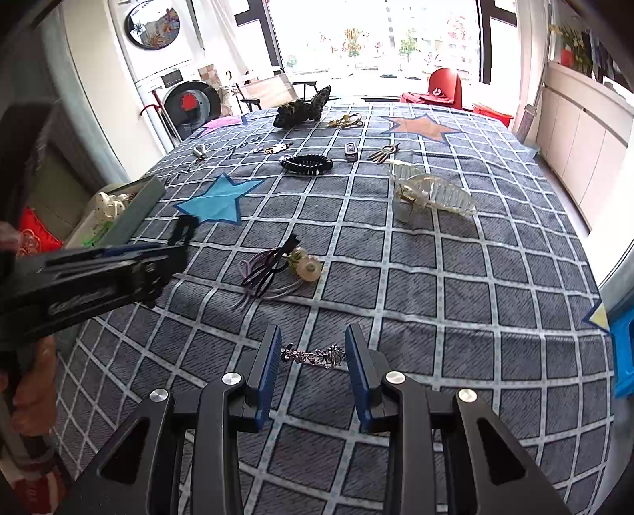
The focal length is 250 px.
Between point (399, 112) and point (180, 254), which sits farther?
point (399, 112)

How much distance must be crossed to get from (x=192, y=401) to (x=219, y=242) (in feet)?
0.588

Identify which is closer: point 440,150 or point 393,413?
point 393,413

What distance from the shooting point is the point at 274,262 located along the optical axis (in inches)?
7.43

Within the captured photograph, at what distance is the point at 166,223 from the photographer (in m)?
0.270

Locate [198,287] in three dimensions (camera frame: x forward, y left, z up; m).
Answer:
(0.190, 0.100, -0.024)

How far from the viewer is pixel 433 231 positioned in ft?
0.626

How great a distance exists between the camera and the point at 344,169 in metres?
0.274

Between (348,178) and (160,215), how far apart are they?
253 millimetres

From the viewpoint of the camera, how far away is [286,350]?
14.5cm

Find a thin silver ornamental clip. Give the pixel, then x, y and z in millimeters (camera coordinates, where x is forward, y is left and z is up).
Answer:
(316, 356), at (141, 0, -60)

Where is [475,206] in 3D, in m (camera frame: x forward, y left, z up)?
(0.204, -0.157, 0.052)

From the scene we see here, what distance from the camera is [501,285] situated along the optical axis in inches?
5.80

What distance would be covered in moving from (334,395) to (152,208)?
1.164ft

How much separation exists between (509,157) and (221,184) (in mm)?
425

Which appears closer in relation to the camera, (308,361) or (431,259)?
(308,361)

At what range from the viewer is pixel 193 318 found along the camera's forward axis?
0.172 m

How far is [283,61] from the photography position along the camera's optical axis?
64.87 inches
